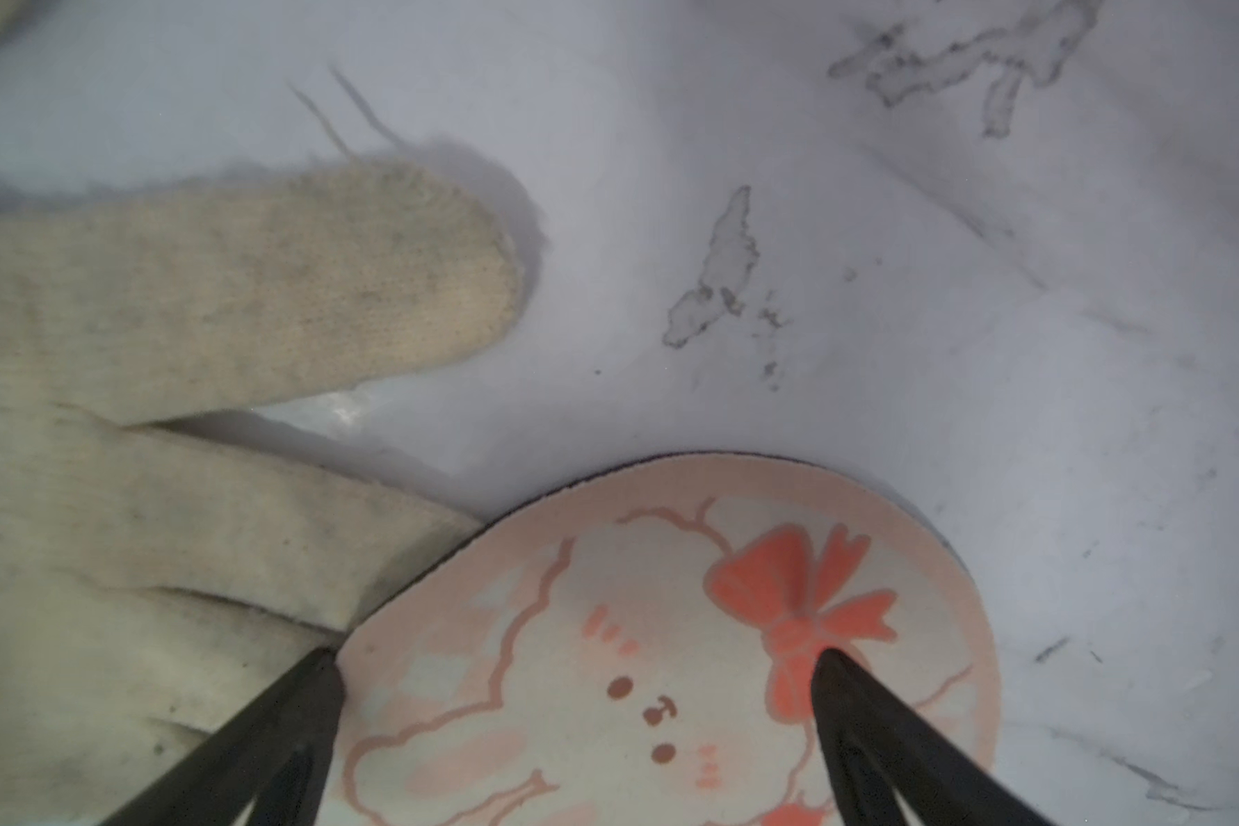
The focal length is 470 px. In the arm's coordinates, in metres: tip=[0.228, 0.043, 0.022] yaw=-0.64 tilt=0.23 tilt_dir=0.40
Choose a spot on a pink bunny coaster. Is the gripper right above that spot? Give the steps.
Pink bunny coaster: pixel (577, 687)
Going straight down, the gripper lands at: (584, 662)
Gap right in the image ≈ -0.002 m
Gap up in the image ≈ -0.006 m
Image right, in the arm's axes = (cos(yaw), sin(yaw)) = (cos(-0.64), sin(-0.64)) = (0.802, -0.597)
Image up, in the arm's axes = (-sin(yaw), cos(yaw)) = (0.597, 0.802)
Move = gap right * image right + gap up * image up = -0.002 * (0.802, -0.597) + (-0.006) * (0.597, 0.802) = (-0.005, -0.004) m
Target = tip + move = (0.228, 0.043) + (-0.005, -0.004) = (0.223, 0.039) m
Length of the move = sqrt((-0.005)^2 + (-0.004)^2) = 0.006 m
Lined up (within 0.02 m)? 0.006 < 0.02, so yes
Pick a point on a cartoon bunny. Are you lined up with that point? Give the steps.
Cartoon bunny: pixel (642, 727)
Going straight down, the gripper lands at: (584, 662)
Gap right in the image ≈ 0.012 m
Gap up in the image ≈ -0.018 m
Image right, in the arm's axes = (cos(yaw), sin(yaw)) = (cos(-0.64), sin(-0.64)) = (0.802, -0.597)
Image up, in the arm's axes = (-sin(yaw), cos(yaw)) = (0.597, 0.802)
Move = gap right * image right + gap up * image up = 0.012 * (0.802, -0.597) + (-0.018) * (0.597, 0.802) = (-0.001, -0.022) m
Target = tip + move = (0.228, 0.043) + (-0.001, -0.022) = (0.227, 0.021) m
Length of the move = sqrt((-0.001)^2 + (-0.022)^2) = 0.022 m
Lined up (within 0.02 m)? 0.022 >= 0.02, so no
